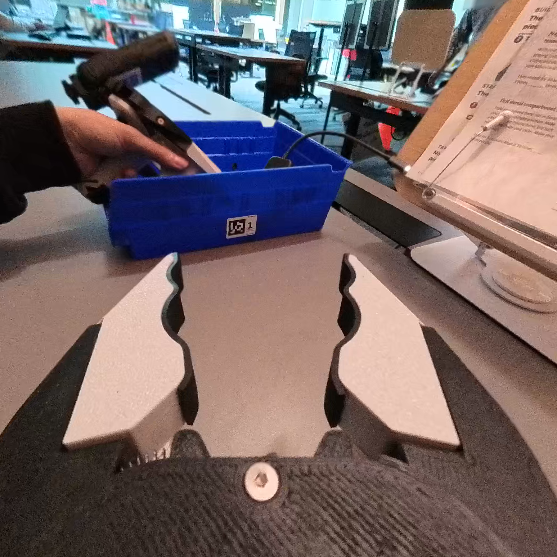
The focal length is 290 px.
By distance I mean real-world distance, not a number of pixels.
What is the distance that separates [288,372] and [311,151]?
0.33 metres

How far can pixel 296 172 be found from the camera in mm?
341

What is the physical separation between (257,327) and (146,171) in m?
0.23

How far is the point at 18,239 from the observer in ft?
1.09

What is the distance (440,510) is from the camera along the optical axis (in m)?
0.05

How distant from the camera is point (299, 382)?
0.24 m

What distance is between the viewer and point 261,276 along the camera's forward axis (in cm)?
34.1

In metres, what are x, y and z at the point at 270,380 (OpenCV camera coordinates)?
(-0.008, 0.084, 0.239)

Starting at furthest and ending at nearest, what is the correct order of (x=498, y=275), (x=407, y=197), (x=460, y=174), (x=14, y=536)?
(x=498, y=275)
(x=407, y=197)
(x=460, y=174)
(x=14, y=536)

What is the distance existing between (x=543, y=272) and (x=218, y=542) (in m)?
0.32

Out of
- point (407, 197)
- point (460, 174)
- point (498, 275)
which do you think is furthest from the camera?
point (498, 275)

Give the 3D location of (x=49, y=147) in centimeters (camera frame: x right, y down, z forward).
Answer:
(-21.9, -12.5, 26.4)

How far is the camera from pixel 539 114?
0.898 ft

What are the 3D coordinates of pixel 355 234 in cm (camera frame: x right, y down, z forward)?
(11.4, -6.5, 44.5)

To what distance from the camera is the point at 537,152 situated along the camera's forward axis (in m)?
0.27

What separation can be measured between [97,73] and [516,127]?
1.350 feet

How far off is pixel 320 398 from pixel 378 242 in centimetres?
27.5

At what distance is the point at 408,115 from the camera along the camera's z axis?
1692 mm

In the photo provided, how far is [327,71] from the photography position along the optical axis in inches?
198.59

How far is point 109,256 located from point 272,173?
0.703 ft

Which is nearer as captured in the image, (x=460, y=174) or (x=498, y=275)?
(x=460, y=174)

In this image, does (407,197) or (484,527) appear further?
(407,197)
